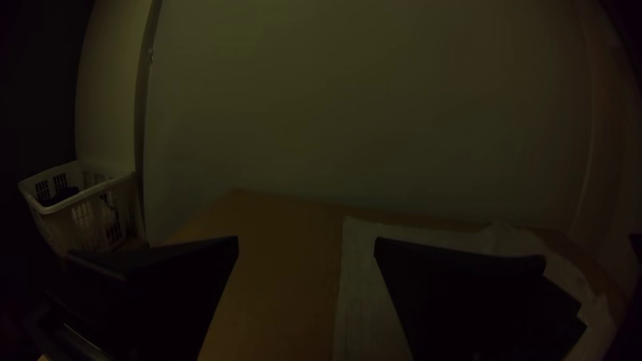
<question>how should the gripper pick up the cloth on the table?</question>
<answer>Pinch it by an edge or corner and lift slowly so it doesn't bunch up or drag.</answer>
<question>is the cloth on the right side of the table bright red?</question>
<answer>No, the cloth is a pale, whitish color.</answer>
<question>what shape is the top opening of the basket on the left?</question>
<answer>It looks roughly rectangular.</answer>
<question>So how far away from us is the point at x=260, y=61 in this picture in centimetres? No need to be exact.</question>
<answer>53 centimetres.</answer>
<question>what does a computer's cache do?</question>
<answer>Keeps frequently used data quickly accessible</answer>
<question>Between the spot near x=361, y=294 and the point at x=303, y=113, which is further from where the shot was taken?</question>
<answer>The point at x=303, y=113.</answer>
